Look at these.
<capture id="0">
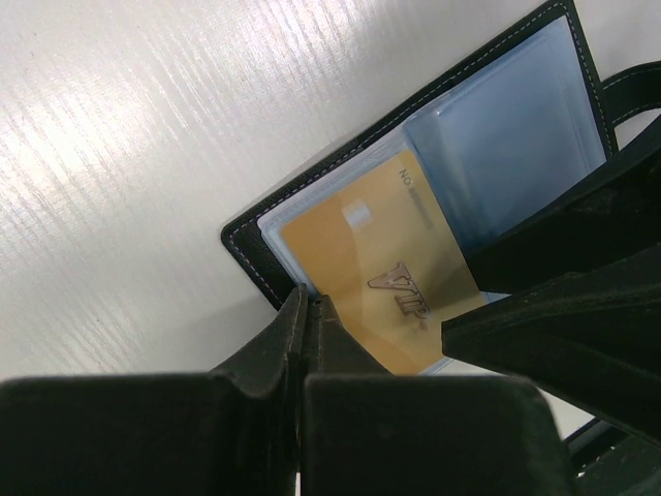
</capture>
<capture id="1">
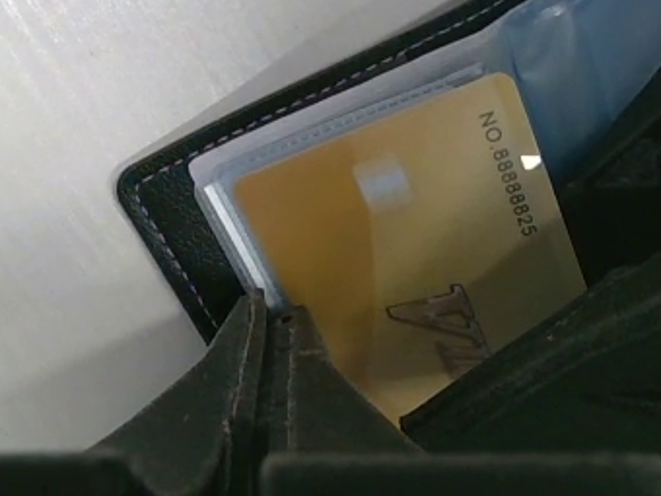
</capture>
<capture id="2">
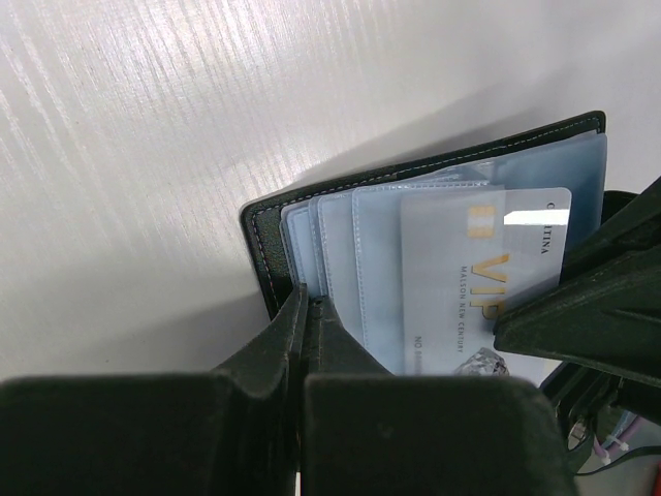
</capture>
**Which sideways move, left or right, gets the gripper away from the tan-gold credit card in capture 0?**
Left.

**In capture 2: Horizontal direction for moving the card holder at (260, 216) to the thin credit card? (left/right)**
Right.

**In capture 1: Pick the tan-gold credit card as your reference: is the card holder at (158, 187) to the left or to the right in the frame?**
Left.

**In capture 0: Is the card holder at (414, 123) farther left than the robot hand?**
No.

